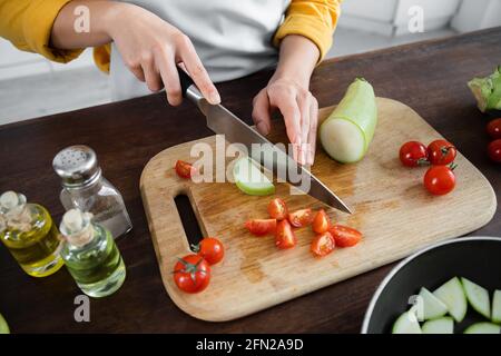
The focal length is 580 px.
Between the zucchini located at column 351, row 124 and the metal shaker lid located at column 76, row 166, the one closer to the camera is the metal shaker lid.
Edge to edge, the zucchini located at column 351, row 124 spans 6.5 centimetres.
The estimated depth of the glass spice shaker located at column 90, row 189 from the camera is 64.6 centimetres.
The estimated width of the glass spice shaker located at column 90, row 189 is 5.6 centimetres.
